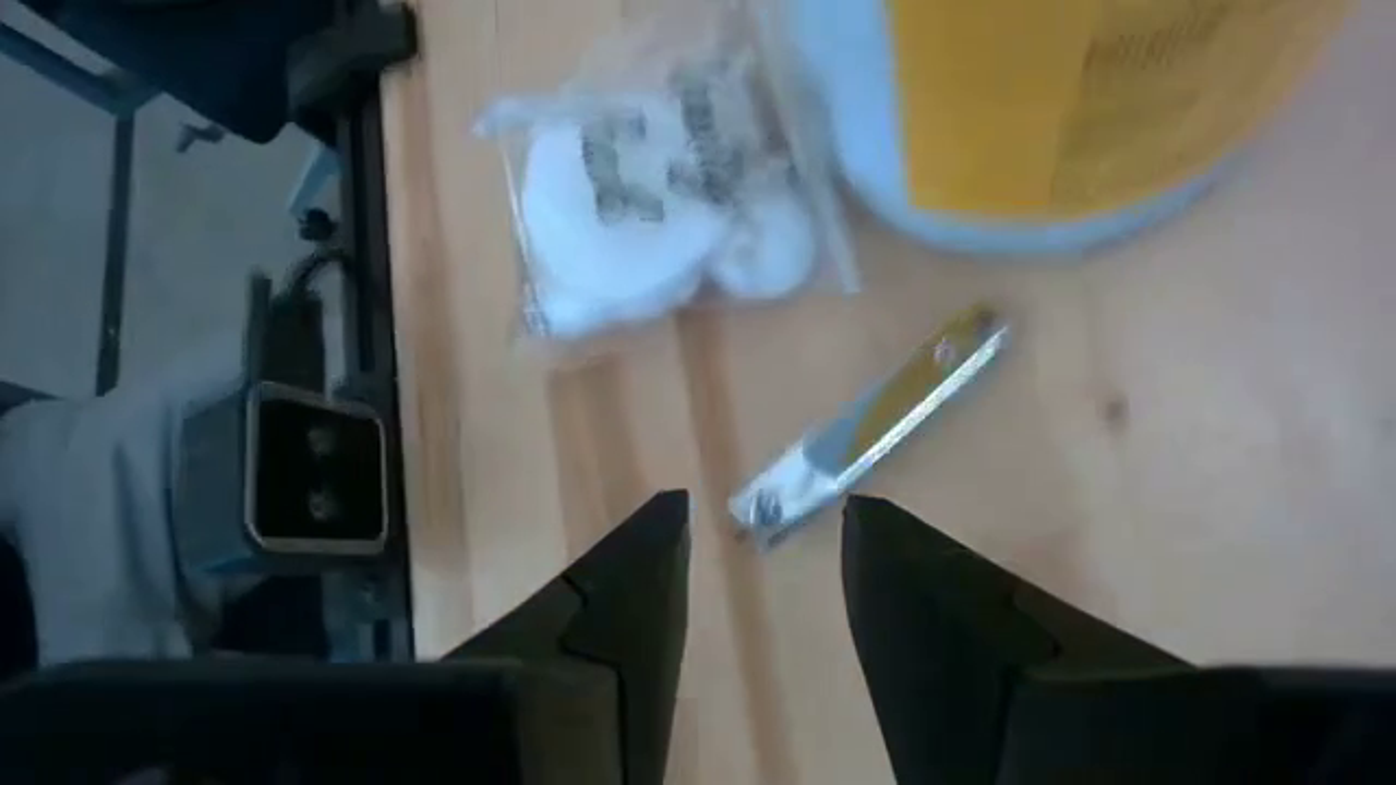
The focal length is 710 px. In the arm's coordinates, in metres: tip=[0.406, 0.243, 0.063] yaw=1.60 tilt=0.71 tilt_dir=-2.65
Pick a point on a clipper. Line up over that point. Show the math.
Clipper: pixel (869, 426)
Where the gripper would land: (846, 541)
Gap right in the picture ≈ 0.008 m
Gap up in the picture ≈ 0.027 m
Picture right, in the arm's axes = (cos(yaw), sin(yaw)) = (cos(1.60), sin(1.60)) = (-0.029, 1.000)
Picture up, in the arm's axes = (-sin(yaw), cos(yaw)) = (-1.000, -0.029)
Move = gap right × picture right + gap up × picture up = 0.008 × (-0.029, 1.000) + 0.027 × (-1.000, -0.029) = (-0.027, 0.007) m
Target = tip + move = (0.406, 0.243) + (-0.027, 0.007) = (0.379, 0.250) m
Distance to move = √((-0.027)² + 0.007²) = 0.028 m
Already lined up (within 0.02 m)? 0.028 ≥ 0.02, so no
